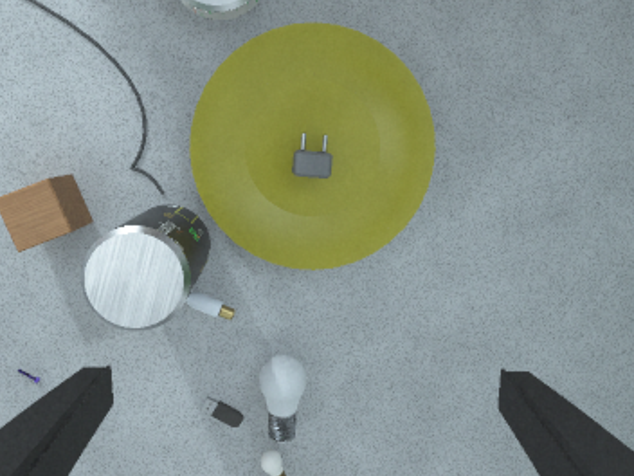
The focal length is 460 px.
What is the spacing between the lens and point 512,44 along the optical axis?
412 mm

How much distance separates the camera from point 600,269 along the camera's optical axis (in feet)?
1.53

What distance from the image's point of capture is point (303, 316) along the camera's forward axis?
1.470ft

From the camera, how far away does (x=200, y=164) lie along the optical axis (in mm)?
392

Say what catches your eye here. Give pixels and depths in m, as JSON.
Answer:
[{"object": "plug", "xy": [312, 161], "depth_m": 0.391}, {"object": "cube", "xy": [44, 211], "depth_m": 0.360}, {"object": "plate", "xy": [316, 103], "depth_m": 0.403}, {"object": "bulb", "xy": [281, 395], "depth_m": 0.417}, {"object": "can", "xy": [146, 267], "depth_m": 0.313}]

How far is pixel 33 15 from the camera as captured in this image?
0.37 meters

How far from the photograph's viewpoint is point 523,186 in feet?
1.45

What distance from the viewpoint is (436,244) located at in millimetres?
445

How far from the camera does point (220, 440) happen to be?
467 millimetres

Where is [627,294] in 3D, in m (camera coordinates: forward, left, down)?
(0.475, -0.301, 0.053)
